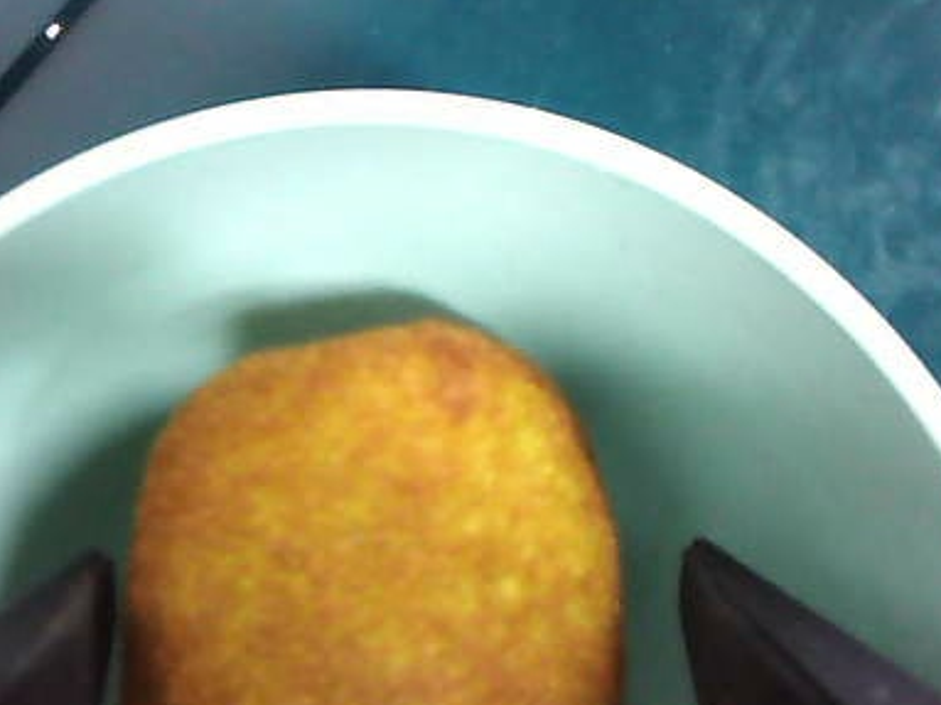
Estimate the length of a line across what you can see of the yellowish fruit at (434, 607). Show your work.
Real span ≈ 5.1 cm
Edge pixels: (124, 607), (620, 607)
Span in the image = 620 - 124 = 496 px
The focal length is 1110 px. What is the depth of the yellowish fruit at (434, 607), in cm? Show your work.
Distance = focal length · real span / span in the image = 1110 · 5.1 / 496 = 11.4 cm
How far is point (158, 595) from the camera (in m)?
0.11
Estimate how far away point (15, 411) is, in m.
0.12
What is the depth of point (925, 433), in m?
0.11
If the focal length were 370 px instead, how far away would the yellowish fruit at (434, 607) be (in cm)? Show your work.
Distance = focal length · real span / span in the image = 370 · 5.1 / 496 = 3.8 cm
